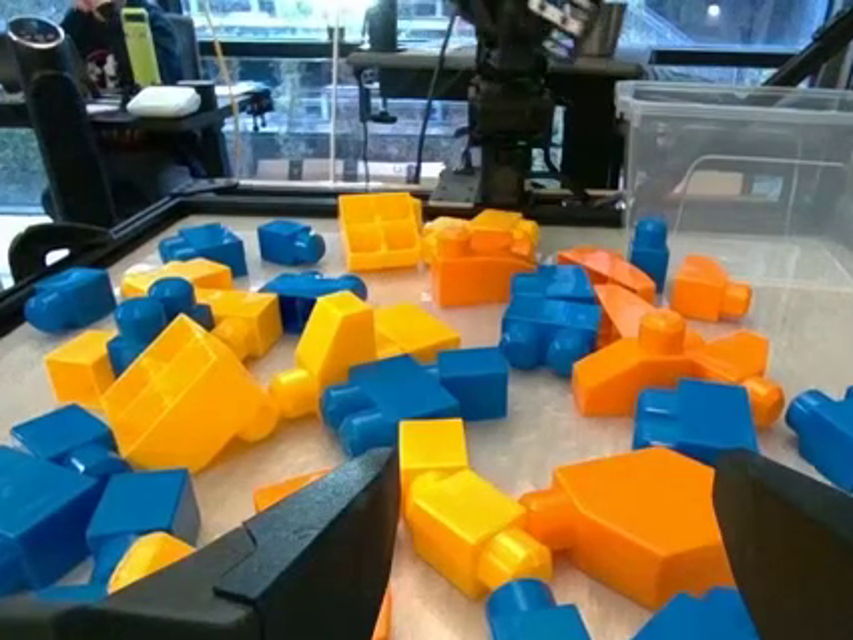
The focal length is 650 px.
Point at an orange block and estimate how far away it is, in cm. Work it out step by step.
Location: (635, 528)
Edge pixels: (610, 458), (642, 605)
Apparent span = √((642 - 610)² + (605 - 458)²) = 150 px
True span ≈ 6.5 cm
Distance from the camera = focal length · true span / apparent span = 650 · 6.5 / 150 = 28.2 cm
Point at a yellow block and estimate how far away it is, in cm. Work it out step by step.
Location: (79, 368)
Edge pixels: (47, 369), (111, 369)
Apparent span = 111 - 47 = 64 px
True span ≈ 3.8 cm
Distance from the camera = focal length · true span / apparent span = 650 · 3.8 / 64 = 38.6 cm
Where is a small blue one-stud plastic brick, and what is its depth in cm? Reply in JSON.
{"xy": [73, 299], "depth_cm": 46.5}
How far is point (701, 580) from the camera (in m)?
0.265
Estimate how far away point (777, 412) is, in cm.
37.4
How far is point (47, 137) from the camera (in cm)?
177.2
